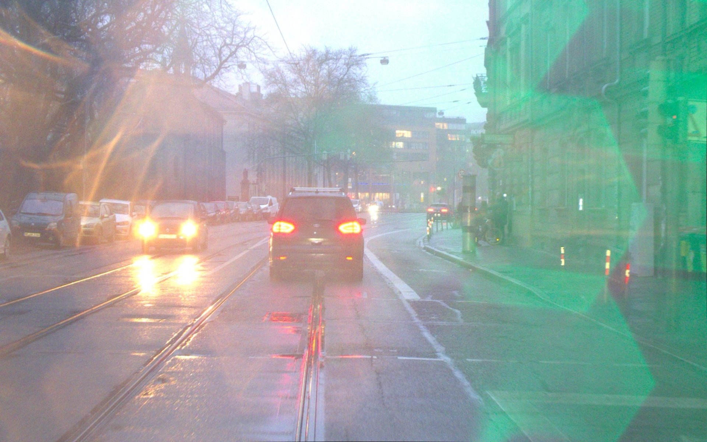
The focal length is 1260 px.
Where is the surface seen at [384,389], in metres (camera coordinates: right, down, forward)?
(0.27, 1.40, 10.29)

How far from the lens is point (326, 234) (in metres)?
23.7

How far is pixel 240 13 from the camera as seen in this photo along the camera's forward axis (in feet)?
182

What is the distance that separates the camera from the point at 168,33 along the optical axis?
58676 mm

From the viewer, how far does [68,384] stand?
10.3 metres

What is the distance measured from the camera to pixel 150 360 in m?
12.0

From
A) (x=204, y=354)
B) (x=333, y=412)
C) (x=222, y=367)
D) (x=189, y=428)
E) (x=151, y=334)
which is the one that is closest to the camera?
(x=189, y=428)

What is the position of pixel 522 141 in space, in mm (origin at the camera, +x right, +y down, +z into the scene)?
(5970, -2598, 43898)

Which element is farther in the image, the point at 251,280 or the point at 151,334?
the point at 251,280

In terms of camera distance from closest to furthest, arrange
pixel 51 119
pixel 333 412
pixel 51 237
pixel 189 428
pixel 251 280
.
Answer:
pixel 189 428
pixel 333 412
pixel 251 280
pixel 51 237
pixel 51 119

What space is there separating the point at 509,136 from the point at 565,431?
3575 cm

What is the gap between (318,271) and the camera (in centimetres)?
2392

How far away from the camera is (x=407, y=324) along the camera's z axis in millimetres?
15951

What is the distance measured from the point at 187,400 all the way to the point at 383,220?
46.2ft

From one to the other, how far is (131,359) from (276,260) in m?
11.7

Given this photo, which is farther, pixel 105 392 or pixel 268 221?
pixel 268 221

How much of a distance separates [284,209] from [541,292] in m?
5.05

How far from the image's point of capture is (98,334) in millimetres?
14014

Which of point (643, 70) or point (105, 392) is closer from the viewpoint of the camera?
point (105, 392)

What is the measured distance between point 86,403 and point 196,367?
230 centimetres

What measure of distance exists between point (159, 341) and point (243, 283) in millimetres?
10178

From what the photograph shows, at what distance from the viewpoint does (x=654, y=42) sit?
1240 cm

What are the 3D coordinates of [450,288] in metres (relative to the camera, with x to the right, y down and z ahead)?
(1.86, 1.34, 23.71)
